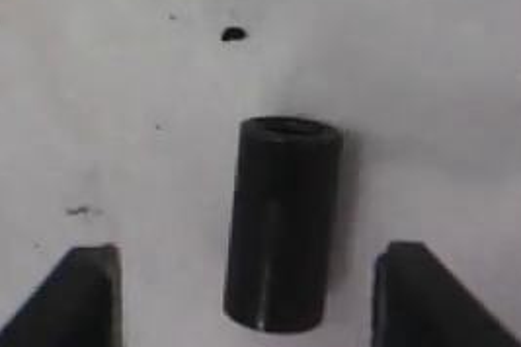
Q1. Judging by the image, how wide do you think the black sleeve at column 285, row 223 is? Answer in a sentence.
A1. The real-world width of the black sleeve at column 285, row 223 is close to 1.8 centimeters.

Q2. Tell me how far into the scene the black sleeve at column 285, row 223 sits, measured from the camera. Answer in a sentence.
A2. Measured from the camera, the black sleeve at column 285, row 223 is 15.9 centimeters away.

